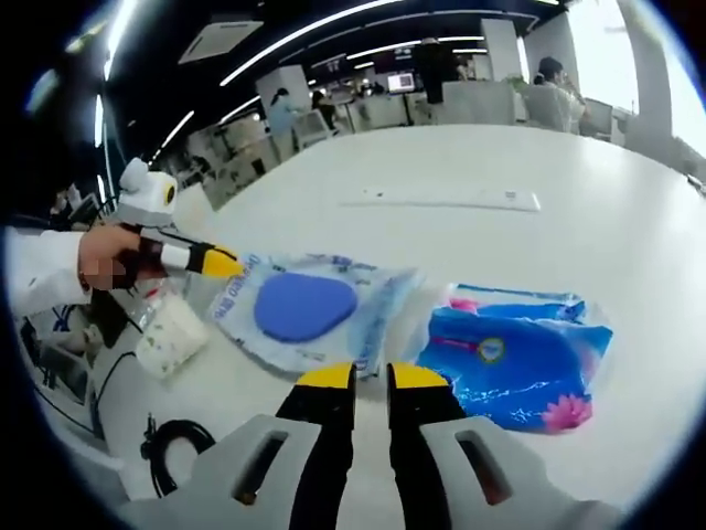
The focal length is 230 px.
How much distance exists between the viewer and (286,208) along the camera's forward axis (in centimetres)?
42.0

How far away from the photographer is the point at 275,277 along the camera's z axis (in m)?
0.242

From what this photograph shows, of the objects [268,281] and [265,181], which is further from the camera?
[265,181]

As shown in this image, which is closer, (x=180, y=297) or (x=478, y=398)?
(x=478, y=398)

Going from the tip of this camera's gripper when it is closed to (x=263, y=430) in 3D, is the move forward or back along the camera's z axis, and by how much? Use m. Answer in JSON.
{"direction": "back", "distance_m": 0.079}

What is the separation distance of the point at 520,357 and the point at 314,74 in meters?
3.880

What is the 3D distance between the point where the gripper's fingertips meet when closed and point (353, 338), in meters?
0.038

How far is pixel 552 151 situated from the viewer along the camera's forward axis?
382mm

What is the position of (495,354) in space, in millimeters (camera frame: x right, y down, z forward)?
(83, 62, 123)

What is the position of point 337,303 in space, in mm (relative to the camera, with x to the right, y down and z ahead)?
(-24, 39, 194)

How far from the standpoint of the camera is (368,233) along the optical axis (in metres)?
0.284

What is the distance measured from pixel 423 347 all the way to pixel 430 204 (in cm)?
21.4

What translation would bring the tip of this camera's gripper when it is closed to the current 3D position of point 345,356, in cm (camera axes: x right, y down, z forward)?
(-2.5, 1.1, 2.0)

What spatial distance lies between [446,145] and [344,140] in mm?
449

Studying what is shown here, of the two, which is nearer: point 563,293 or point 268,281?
point 563,293

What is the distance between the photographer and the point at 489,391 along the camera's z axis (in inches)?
4.40

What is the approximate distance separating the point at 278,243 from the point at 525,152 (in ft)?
1.746

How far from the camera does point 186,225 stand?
1.508 m

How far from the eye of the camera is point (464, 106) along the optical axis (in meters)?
1.096

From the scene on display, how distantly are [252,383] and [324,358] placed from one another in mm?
77

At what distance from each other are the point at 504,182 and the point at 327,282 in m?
0.304

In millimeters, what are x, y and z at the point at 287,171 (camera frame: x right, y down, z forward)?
(-243, -265, 659)

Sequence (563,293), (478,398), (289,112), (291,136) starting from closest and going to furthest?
(478,398) → (563,293) → (289,112) → (291,136)

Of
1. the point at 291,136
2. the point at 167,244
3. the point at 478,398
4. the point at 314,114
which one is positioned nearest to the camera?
the point at 478,398

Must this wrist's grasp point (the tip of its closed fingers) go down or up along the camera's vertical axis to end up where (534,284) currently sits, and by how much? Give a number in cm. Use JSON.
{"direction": "up", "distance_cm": 3.2}

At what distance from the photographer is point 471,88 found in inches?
39.71

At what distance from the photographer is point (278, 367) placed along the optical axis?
0.501ft
